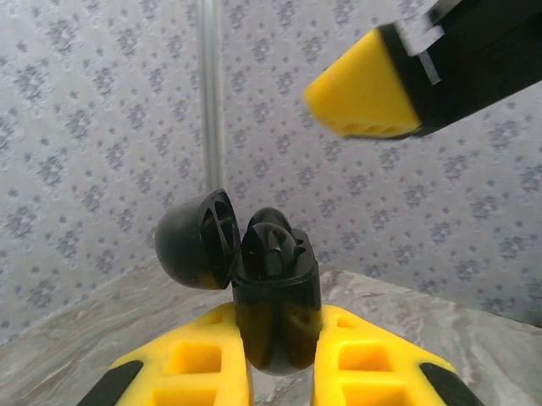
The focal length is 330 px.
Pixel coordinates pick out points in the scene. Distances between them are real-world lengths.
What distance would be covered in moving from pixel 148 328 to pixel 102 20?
0.508m

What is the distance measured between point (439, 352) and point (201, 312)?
37.4 centimetres

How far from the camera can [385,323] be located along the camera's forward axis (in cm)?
54.0

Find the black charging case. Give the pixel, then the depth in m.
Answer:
(275, 313), 0.068 m

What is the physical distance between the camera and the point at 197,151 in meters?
0.806

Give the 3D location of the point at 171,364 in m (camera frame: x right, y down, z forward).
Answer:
(-0.020, 0.030, 0.062)

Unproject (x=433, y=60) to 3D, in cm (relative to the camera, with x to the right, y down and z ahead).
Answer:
(8.4, -7.6, 17.5)

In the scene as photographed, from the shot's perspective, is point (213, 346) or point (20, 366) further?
point (20, 366)

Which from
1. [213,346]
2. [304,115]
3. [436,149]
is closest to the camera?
[213,346]

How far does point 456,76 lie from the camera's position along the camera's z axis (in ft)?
0.547

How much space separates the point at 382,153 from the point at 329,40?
0.779 feet

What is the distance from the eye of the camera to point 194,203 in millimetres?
79

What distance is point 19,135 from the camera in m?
0.471

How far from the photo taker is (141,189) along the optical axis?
0.679m

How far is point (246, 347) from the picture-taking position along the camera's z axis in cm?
7.4

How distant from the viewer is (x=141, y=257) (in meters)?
0.712

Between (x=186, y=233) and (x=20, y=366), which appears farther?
(x=20, y=366)

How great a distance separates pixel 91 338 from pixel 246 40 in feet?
2.071

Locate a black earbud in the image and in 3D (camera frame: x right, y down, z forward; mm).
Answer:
(269, 237), at (-1, 7, 74)
